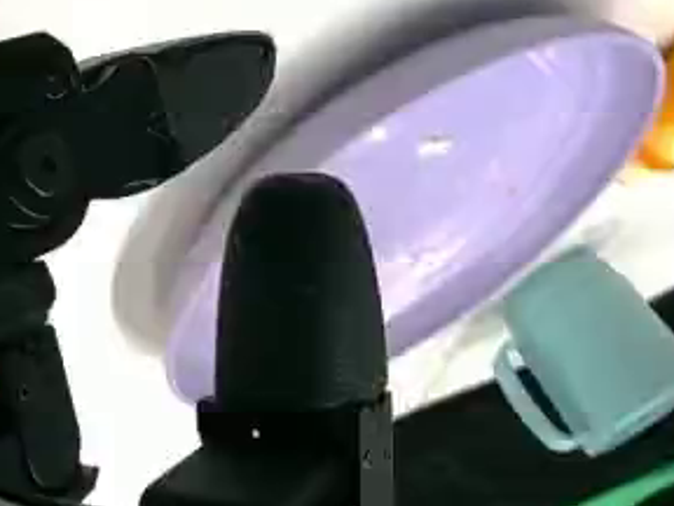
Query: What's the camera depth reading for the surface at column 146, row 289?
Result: 29.1 cm.
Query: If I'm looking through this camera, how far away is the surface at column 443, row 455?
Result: 96.6 cm.
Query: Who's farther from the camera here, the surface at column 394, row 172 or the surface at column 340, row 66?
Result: The surface at column 394, row 172.
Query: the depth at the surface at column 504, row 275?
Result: 40.7 cm.
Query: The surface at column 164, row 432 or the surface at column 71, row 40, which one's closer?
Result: The surface at column 71, row 40.
